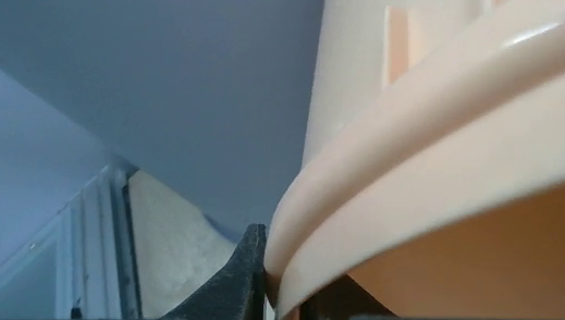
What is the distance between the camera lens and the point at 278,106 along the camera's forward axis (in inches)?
10.24

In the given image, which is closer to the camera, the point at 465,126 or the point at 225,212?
the point at 465,126

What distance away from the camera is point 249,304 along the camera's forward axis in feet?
0.274

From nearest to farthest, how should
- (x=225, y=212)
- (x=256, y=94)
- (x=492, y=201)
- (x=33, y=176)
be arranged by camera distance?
(x=492, y=201) → (x=256, y=94) → (x=225, y=212) → (x=33, y=176)

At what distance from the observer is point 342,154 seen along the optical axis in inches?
2.98

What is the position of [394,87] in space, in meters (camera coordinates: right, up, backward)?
(0.016, 0.011, -0.070)

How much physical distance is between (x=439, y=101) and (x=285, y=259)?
0.048 meters

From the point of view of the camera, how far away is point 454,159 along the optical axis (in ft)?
0.201

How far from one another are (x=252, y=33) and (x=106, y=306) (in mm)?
316

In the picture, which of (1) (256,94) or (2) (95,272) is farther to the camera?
(2) (95,272)

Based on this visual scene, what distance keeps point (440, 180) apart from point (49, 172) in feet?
1.793

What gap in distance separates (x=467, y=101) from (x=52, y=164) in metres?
0.542

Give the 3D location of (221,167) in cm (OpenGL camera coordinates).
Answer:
(-3.9, -0.5, -30.2)

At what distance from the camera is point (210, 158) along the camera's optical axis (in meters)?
0.298

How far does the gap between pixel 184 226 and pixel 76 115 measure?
0.167 m

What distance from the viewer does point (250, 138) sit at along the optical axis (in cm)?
27.9

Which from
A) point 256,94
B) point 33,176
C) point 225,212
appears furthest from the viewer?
point 33,176

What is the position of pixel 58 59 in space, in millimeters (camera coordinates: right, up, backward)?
(-116, 52, -247)

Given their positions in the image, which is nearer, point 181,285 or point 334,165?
point 334,165

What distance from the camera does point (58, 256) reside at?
1.720 feet

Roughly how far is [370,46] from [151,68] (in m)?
0.172

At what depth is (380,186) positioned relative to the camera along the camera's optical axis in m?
0.071

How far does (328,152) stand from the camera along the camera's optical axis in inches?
3.15
